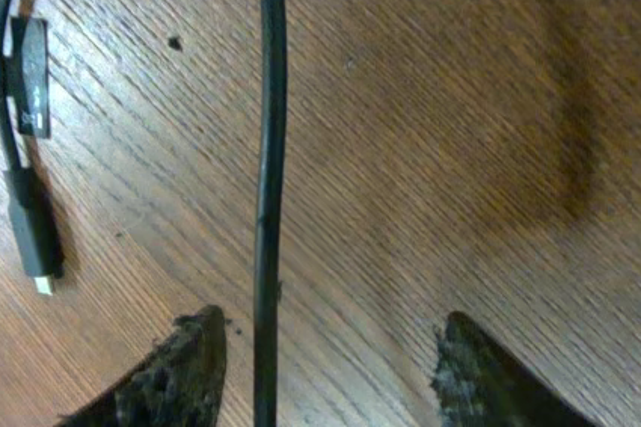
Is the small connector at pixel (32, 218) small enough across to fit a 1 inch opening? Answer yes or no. yes
